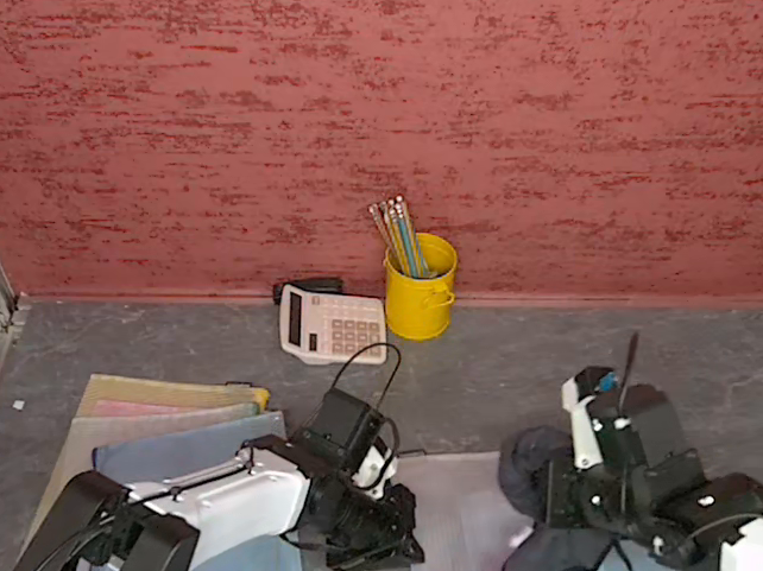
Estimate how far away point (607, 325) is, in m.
1.221
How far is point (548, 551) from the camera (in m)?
0.846
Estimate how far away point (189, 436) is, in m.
1.084
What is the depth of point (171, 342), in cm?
119.2
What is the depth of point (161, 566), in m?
0.517
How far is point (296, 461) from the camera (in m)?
0.723
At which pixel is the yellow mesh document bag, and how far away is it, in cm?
(127, 393), 113.3 cm
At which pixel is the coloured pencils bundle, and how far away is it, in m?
(410, 257), 1.133 m
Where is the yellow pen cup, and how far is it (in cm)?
(418, 306), 114.7 cm
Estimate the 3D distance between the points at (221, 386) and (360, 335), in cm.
20.0
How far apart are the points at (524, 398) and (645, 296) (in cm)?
28.4
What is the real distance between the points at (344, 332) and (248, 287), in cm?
17.7
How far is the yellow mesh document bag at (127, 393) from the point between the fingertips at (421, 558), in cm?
45.9
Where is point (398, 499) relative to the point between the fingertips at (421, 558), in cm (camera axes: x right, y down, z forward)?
-2.7, -7.5, -7.3
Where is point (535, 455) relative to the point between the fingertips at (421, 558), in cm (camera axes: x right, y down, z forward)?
11.1, -11.9, -7.2
